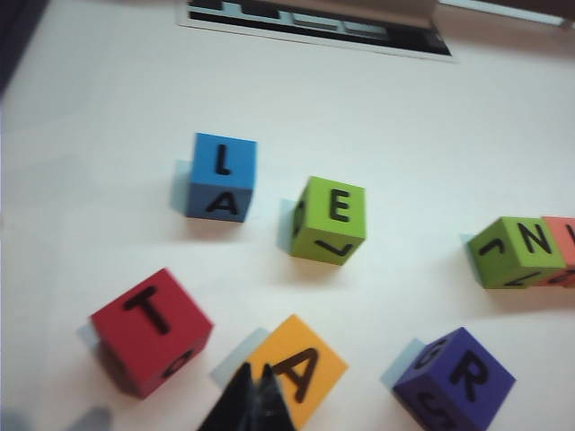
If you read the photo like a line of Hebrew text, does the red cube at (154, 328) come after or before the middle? After.
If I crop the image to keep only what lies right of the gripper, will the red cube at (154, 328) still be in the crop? No.
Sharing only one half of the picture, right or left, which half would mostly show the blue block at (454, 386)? Right.
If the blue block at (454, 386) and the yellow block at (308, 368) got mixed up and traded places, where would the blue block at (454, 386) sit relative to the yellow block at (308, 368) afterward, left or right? Left.
